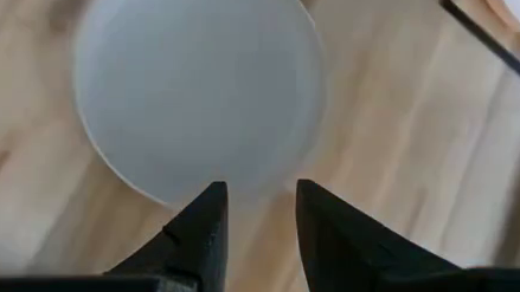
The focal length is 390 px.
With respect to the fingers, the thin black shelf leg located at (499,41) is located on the right.
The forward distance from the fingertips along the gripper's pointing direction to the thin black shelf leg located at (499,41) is 31 cm.
